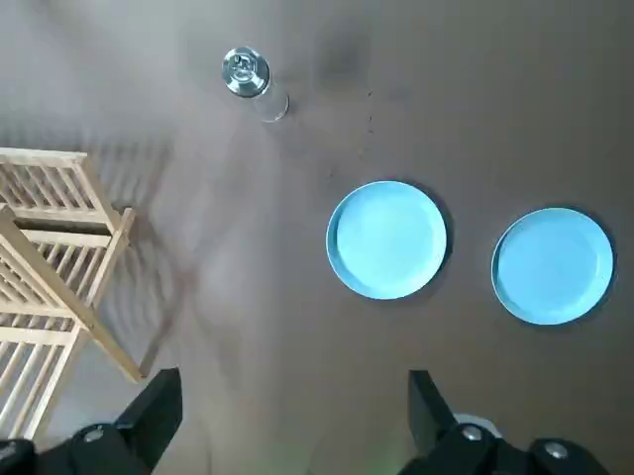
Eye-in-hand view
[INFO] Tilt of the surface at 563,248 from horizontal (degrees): 1
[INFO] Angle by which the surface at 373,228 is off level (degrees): 0
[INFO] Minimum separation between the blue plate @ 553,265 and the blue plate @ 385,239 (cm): 8
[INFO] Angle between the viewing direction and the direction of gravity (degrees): 8
